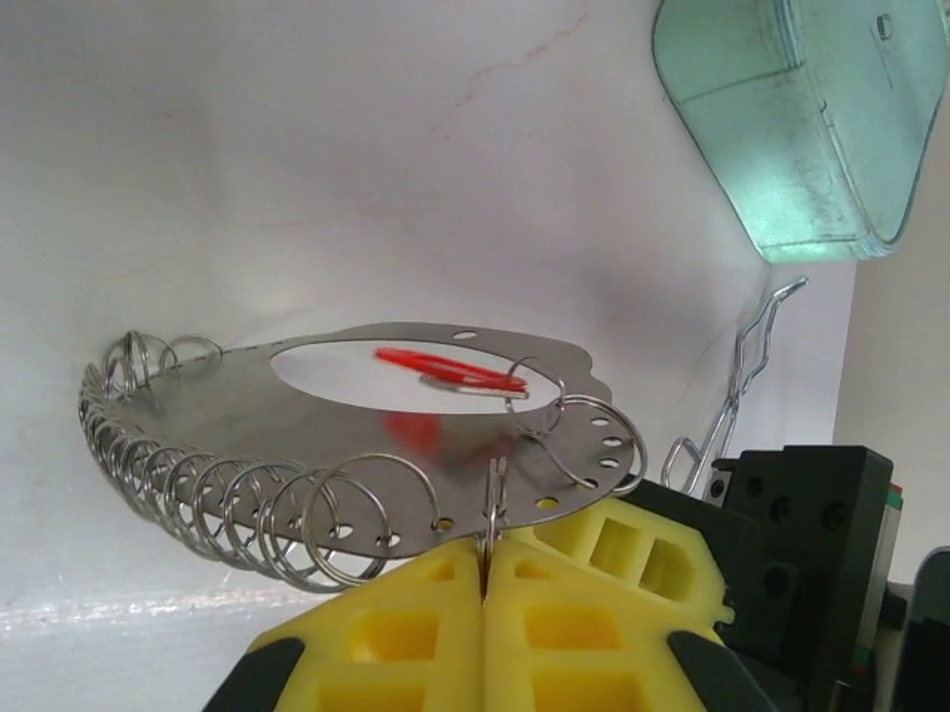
Where do I need to move, side to side and up and down, to be pointing at the mint-green case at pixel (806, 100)? Give it in meters. Reply in plain English.
You'd go 0.197 meters right and 0.060 meters up.
If we only count the gripper's forward direction, how far is the mint-green case from the fingertips? Give it in meters. Reply in plain English.
0.317 meters ahead.
